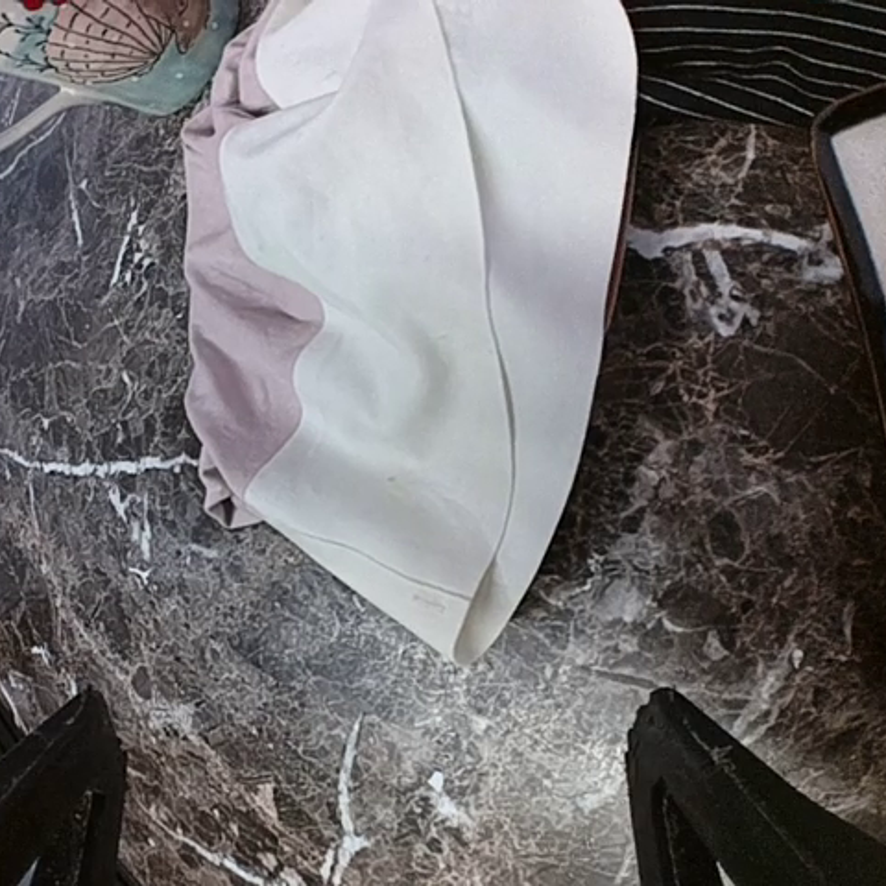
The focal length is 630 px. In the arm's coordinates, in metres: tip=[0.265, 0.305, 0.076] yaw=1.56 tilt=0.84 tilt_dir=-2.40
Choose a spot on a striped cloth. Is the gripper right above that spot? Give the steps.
Striped cloth: pixel (728, 59)
Where the gripper would land: (538, 679)
Error right in the image ~ 0.065 m
Error up in the image ~ 0.136 m
Image right, in the arm's axes = (cos(yaw), sin(yaw)) = (cos(1.56), sin(1.56)) = (0.011, 1.000)
Image up, in the arm's axes = (-sin(yaw), cos(yaw)) = (-1.000, 0.011)
Move = error right * image right + error up * image up = 0.065 * (0.011, 1.000) + 0.136 * (-1.000, 0.011) = (-0.135, 0.066) m
New position = tip + move = (0.265, 0.305) + (-0.135, 0.066) = (0.130, 0.371) m
Length of the move = sqrt((-0.135)**2 + 0.066**2) = 0.150 m
Lined up (within 0.02 m)? 0.150 >= 0.02, so no
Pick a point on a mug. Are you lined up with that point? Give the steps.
Mug: pixel (144, 56)
Where the gripper would land: (538, 679)
Error right in the image ~ -0.134 m
Error up in the image ~ 0.228 m
Image right, in the arm's axes = (cos(yaw), sin(yaw)) = (cos(1.56), sin(1.56)) = (0.011, 1.000)
Image up, in the arm's axes = (-sin(yaw), cos(yaw)) = (-1.000, 0.011)
Move = error right * image right + error up * image up = -0.134 * (0.011, 1.000) + 0.228 * (-1.000, 0.011) = (-0.229, -0.131) m
New position = tip + move = (0.265, 0.305) + (-0.229, -0.131) = (0.036, 0.174) m
Length of the move = sqrt((-0.229)**2 + (-0.131)**2) = 0.264 m
Lined up (within 0.02 m)? 0.264 >= 0.02, so no
